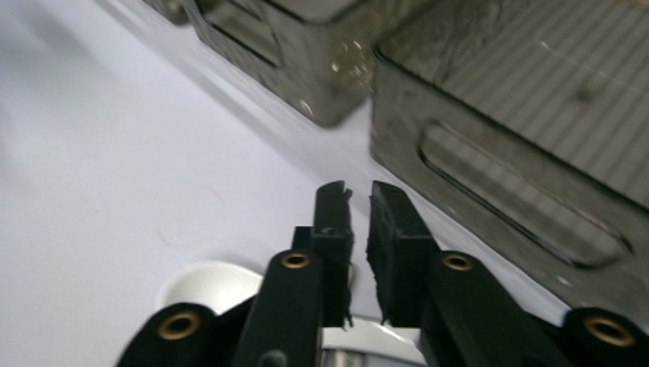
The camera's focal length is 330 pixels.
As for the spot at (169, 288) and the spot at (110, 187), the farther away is the spot at (110, 187).
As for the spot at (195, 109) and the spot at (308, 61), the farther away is the spot at (195, 109).
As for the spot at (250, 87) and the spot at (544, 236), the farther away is the spot at (250, 87).
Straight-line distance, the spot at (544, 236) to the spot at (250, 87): 205 mm.
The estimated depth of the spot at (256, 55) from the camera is 209 mm.
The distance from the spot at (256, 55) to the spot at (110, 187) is 123 mm.
